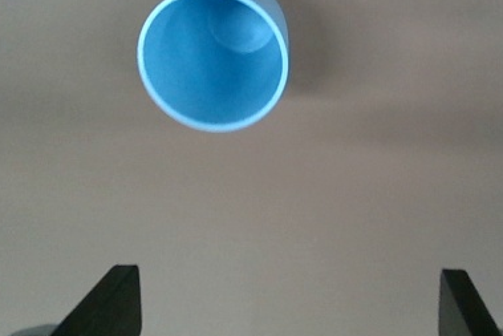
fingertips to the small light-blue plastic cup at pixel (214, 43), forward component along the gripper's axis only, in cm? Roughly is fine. Estimated 21 centimetres.
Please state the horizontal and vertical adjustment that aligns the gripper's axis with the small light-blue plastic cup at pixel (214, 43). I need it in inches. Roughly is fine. Shift 3 inches left and 3 inches up.
